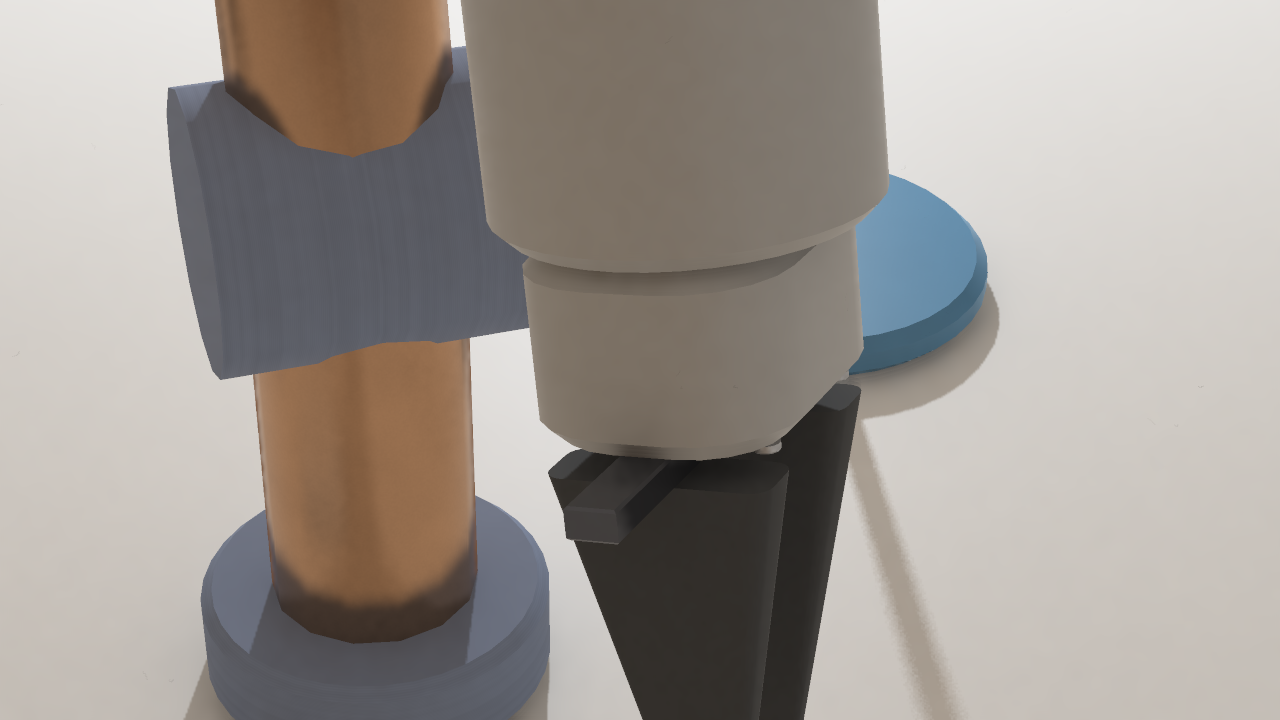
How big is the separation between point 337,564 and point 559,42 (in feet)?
1.52

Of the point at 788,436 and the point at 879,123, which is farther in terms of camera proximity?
the point at 788,436

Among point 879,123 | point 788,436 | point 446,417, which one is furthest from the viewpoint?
point 446,417

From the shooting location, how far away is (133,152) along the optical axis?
1195mm

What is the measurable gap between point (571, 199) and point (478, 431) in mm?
611

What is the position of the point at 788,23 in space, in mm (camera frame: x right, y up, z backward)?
(23, 52, -409)

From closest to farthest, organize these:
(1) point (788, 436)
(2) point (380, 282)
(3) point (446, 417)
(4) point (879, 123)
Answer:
(4) point (879, 123), (1) point (788, 436), (2) point (380, 282), (3) point (446, 417)

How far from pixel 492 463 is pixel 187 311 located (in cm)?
16.6

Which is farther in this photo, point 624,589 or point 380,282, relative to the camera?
point 380,282

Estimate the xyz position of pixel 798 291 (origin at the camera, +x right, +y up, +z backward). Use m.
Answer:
(0.026, 0.011, -0.432)

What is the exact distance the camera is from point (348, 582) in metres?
0.85

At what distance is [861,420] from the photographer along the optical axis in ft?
3.39

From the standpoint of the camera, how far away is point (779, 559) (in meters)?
0.48

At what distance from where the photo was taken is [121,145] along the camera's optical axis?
1200 mm

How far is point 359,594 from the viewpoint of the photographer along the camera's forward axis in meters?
0.86

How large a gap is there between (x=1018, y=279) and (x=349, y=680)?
15.37 inches

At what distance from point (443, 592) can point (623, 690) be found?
0.08 meters

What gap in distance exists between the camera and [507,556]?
0.91 meters

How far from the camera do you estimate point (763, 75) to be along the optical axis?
0.41 metres

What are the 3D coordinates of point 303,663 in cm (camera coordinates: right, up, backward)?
(-11.0, -9.9, -86.1)

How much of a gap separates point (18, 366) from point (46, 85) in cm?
23.2

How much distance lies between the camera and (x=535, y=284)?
1.422 feet
